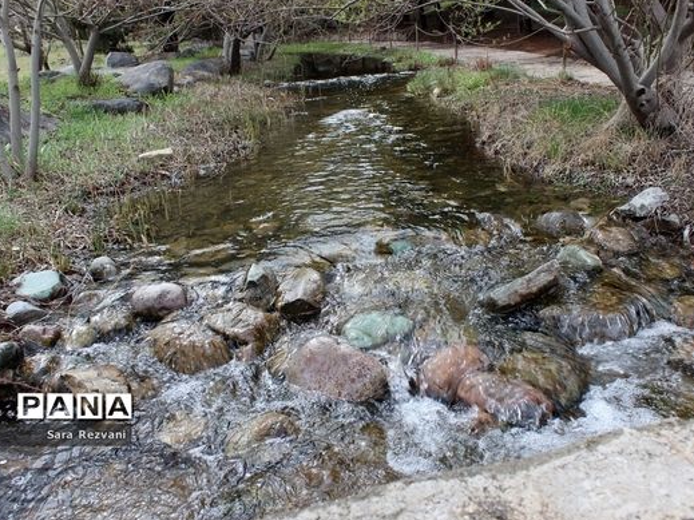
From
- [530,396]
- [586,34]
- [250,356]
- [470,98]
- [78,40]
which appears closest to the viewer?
[530,396]

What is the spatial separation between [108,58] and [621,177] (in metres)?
15.7

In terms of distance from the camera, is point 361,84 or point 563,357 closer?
point 563,357

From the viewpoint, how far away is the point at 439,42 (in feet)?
74.2

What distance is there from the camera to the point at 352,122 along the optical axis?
10.6 metres

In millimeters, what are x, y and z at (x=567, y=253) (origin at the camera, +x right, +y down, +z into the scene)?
(1784, -54, 4635)

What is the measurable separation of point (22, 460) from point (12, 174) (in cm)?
459

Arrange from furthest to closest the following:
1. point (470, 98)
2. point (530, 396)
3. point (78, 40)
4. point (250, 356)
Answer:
1. point (78, 40)
2. point (470, 98)
3. point (250, 356)
4. point (530, 396)

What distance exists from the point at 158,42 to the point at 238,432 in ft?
47.7

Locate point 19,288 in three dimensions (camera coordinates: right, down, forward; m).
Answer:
(-2.63, 0.23, 4.59)

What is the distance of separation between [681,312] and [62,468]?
12.9 ft

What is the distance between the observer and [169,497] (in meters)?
2.69

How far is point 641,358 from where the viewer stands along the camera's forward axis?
3.54 m

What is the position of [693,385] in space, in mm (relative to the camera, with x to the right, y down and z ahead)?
(1959, 711, 3245)

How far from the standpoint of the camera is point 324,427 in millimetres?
3100

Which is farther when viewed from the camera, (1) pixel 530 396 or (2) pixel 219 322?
(2) pixel 219 322

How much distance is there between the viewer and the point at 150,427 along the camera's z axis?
319 cm

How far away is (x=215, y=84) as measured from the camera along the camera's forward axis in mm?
13548

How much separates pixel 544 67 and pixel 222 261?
1020 cm

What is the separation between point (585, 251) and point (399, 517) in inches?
131

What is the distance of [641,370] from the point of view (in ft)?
11.2

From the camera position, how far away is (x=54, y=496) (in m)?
2.73

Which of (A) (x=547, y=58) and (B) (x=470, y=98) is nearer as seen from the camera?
(B) (x=470, y=98)
